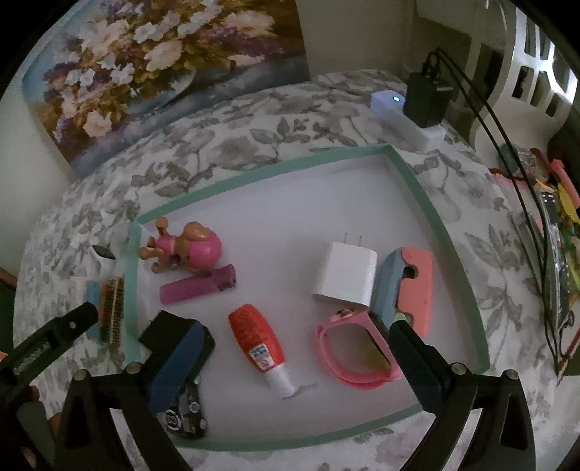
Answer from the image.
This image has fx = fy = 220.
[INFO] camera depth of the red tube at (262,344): 14.5 cm
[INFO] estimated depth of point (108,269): 21.9 cm
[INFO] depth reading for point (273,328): 16.8 cm
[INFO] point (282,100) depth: 29.9 cm
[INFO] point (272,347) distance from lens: 14.5 cm
